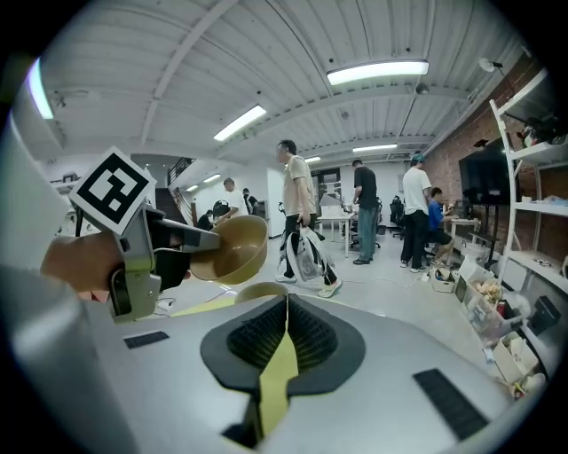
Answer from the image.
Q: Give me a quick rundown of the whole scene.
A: It's a fisheye view of a bright, white-ceilinged workspace with several people standing, walking or sitting around. A gripper's black ribbed fingers are in the foreground, with a tan bowl just beyond them to the left. White shelving, a dark screen and a brick wall are on the right.
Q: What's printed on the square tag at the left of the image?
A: It has a black and white blocky fiducial-style pattern.
Q: How far does point (259, 120) lie from the point of view of this shot? [m]
A: ~2.48 metres
Q: Is the held bowl at (233, 248) more distant from the camera than 0.5 metres? Return a boolean.
A: False
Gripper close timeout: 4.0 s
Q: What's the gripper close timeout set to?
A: The gripper close timeout is 4.0 s.
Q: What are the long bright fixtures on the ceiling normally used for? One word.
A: Lighting
Q: Depth reading at point (405, 180)? [m]
A: ~1.58 metres
